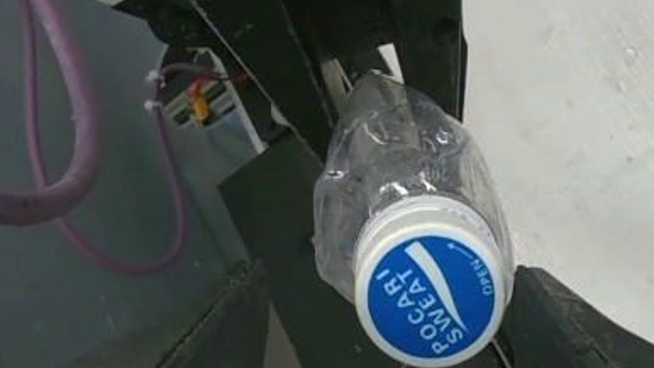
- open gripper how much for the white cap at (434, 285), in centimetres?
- 2.9 cm
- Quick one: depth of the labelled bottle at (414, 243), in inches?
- 5.4 in
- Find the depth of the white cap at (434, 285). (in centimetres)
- 13.7 cm
